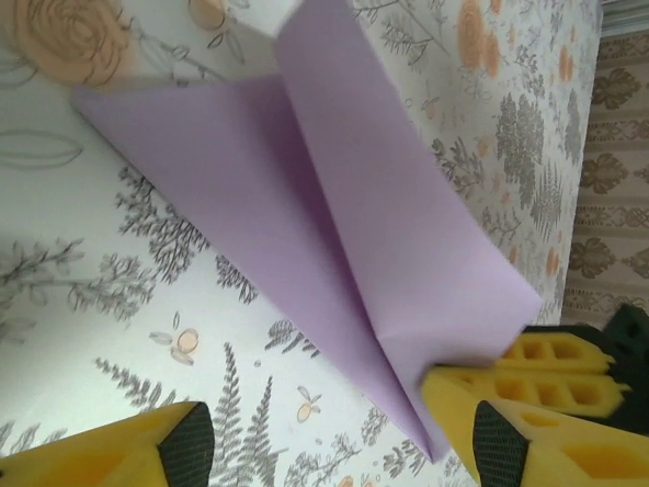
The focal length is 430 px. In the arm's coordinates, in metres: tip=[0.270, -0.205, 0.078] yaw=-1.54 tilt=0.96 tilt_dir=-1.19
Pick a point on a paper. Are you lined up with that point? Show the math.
Paper: pixel (303, 170)
Spot straight below the gripper: (173, 356)
Offset right in the image ≈ 0.053 m
Offset up in the image ≈ 0.057 m
Image right, in the arm's axes = (cos(yaw), sin(yaw)) = (cos(-1.54), sin(-1.54)) = (0.031, -1.000)
Image up, in the arm's axes = (-sin(yaw), cos(yaw)) = (1.000, 0.031)
Move = offset right × image right + offset up × image up = 0.053 × (0.031, -1.000) + 0.057 × (1.000, 0.031) = (0.059, -0.051) m
Target = tip + move = (0.270, -0.205) + (0.059, -0.051) = (0.329, -0.256) m
Length of the move = √(0.059² + (-0.051)²) = 0.078 m
Lined up (within 0.02 m)? 0.078 ≥ 0.02, so no
